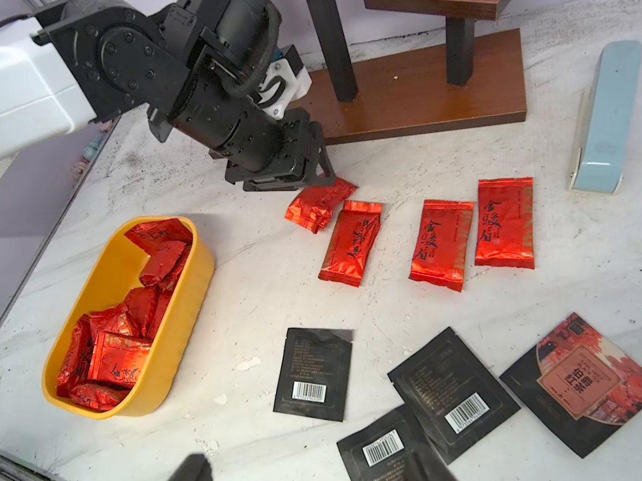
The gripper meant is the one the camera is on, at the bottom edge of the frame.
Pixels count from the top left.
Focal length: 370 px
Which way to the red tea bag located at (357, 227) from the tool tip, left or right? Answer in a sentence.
From the hand's current position, the red tea bag located at (357, 227) is to the right.
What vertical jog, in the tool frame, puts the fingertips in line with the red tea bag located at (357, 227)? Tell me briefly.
It's 7.5 cm down in the gripper's frame.
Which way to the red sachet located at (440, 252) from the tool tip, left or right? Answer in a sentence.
From the hand's current position, the red sachet located at (440, 252) is to the right.
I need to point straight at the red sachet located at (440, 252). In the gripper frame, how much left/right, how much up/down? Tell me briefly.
Move 14.3 cm right and 8.0 cm down.
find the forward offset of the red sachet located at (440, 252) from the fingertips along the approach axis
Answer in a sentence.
Moving straight along its axis, the tool tip reaches the level of the red sachet located at (440, 252) after 29.6 cm.
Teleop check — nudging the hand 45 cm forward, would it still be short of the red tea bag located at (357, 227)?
nope
